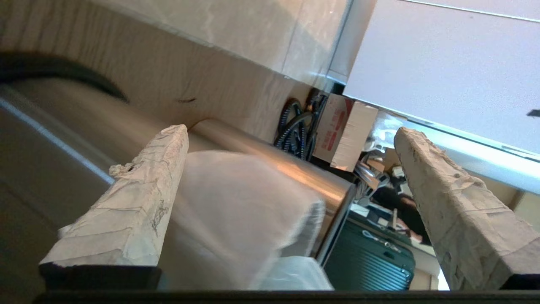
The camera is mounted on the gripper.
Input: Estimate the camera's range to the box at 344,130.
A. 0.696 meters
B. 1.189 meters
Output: B
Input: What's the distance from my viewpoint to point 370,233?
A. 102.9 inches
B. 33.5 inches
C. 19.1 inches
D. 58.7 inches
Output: D
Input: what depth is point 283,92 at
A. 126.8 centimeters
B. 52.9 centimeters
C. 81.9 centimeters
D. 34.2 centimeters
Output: C
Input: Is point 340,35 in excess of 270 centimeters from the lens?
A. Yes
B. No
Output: B
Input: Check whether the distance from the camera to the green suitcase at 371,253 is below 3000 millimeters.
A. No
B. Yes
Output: B
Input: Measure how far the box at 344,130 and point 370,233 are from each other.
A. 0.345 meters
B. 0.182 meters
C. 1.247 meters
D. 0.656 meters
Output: D
